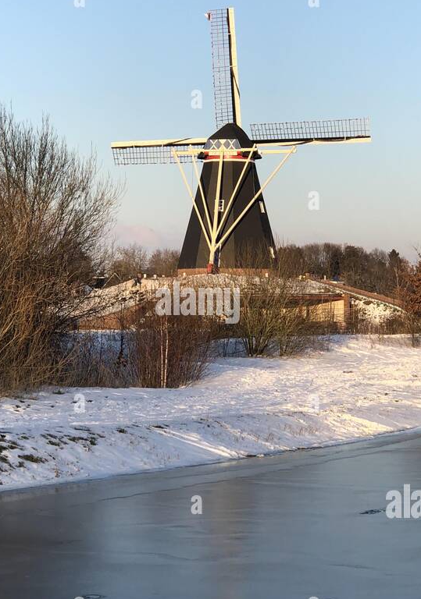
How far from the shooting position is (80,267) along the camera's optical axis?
3132 centimetres

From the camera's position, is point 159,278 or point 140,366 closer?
point 140,366

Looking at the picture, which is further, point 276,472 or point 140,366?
point 140,366

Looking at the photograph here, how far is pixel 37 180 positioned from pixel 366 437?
17976mm

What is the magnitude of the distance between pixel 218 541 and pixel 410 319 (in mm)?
52041

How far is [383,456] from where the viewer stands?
19376mm

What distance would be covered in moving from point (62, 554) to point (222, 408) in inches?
584

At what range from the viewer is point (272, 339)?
46.6m

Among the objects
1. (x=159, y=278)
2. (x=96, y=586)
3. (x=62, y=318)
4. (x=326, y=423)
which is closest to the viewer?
(x=96, y=586)

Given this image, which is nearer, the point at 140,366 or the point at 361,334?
the point at 140,366

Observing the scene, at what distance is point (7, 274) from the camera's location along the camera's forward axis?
89.8ft

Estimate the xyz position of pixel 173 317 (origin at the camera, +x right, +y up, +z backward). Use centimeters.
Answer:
(-108, -52, -3437)

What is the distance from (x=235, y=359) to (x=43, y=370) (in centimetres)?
1638

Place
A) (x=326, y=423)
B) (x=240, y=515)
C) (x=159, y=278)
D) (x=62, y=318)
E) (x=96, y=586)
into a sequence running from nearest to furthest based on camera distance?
(x=96, y=586)
(x=240, y=515)
(x=326, y=423)
(x=62, y=318)
(x=159, y=278)

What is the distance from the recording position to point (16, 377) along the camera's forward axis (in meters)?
27.1

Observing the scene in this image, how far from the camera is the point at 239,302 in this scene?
46.5 meters

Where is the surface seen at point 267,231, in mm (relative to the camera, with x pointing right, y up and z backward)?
(3073, 3676, -63323)

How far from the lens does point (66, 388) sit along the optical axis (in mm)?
28734

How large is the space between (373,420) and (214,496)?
440 inches

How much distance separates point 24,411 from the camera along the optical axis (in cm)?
2340

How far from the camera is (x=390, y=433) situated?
23992 millimetres

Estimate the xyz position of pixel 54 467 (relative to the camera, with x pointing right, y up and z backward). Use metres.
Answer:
(-2.31, -2.49, -17.21)

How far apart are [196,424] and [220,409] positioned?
3.63m
